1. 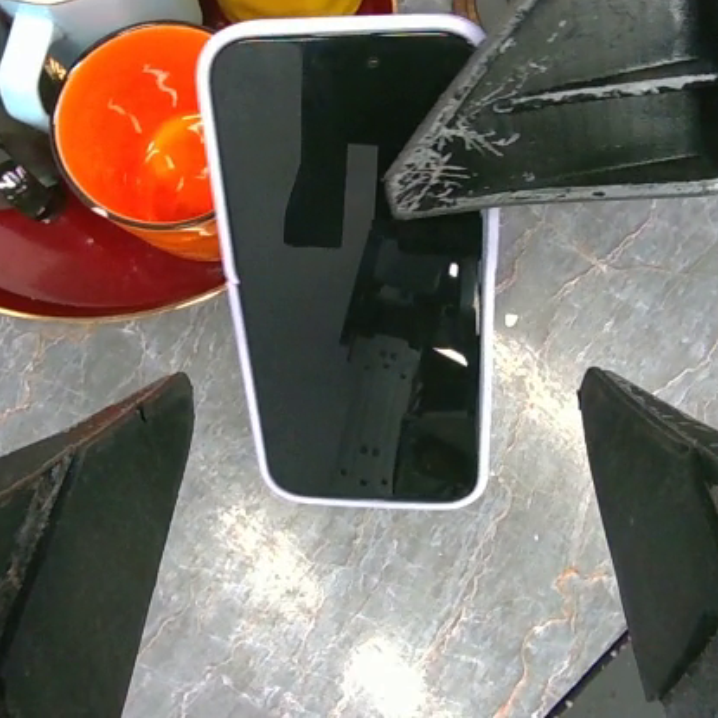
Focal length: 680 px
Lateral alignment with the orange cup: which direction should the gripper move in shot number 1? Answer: Left
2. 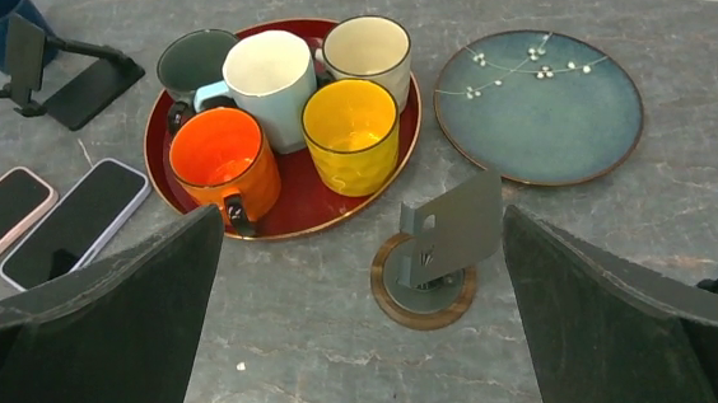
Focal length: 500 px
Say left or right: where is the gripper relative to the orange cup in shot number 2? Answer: Right
